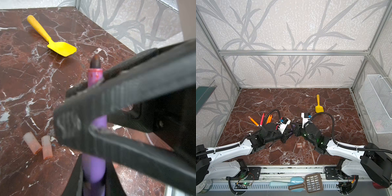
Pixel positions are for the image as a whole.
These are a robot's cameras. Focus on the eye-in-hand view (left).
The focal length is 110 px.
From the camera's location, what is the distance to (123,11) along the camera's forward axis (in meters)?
0.567

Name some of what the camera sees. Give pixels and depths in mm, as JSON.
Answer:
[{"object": "purple pen", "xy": [95, 77], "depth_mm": 59}]

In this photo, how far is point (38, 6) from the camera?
513 millimetres

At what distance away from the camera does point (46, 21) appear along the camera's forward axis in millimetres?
441

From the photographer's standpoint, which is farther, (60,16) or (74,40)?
(60,16)

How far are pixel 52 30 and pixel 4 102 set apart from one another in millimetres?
323

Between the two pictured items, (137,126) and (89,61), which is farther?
(89,61)

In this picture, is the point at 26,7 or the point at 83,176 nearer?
the point at 83,176

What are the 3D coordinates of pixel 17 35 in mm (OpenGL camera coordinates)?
(-256, 185, -341)

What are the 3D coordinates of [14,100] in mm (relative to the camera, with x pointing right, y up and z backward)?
(-179, -6, -232)

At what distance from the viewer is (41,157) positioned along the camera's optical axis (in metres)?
0.194

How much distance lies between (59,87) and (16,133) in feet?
0.445

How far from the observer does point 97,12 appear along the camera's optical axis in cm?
63.8

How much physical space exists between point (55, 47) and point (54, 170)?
33.4 centimetres

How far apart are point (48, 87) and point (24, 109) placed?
0.074m

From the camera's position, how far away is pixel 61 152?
21.0 cm

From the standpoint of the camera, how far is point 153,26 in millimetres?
529

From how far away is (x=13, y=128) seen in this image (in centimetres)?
20.4
